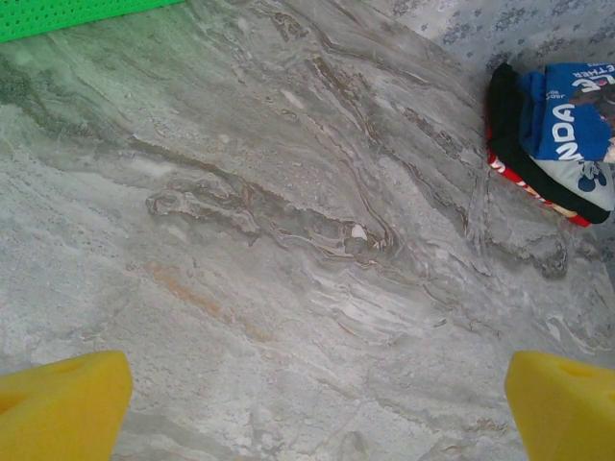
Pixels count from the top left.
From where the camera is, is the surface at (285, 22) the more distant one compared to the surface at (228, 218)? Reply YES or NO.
YES
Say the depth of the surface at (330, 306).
379 millimeters
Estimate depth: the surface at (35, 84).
312 millimeters
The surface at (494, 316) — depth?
499 millimeters
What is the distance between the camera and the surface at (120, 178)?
321 millimeters
